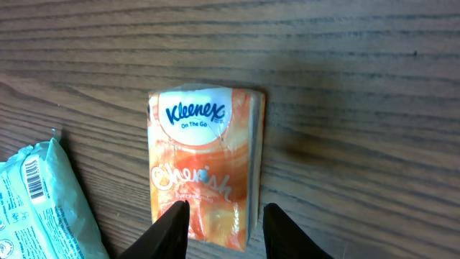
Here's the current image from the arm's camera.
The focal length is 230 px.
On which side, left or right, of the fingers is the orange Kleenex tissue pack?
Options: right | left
left

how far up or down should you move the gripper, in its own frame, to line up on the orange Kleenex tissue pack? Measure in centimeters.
1.3 centimetres up

